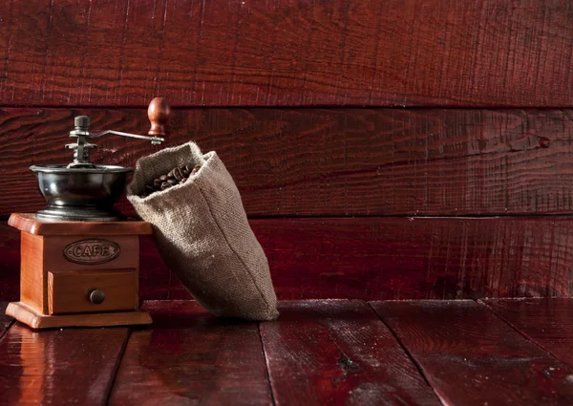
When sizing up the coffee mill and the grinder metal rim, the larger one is the coffee mill.
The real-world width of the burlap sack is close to 83 millimetres.
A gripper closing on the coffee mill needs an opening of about 116 millimetres.
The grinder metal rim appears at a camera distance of 1118 millimetres.
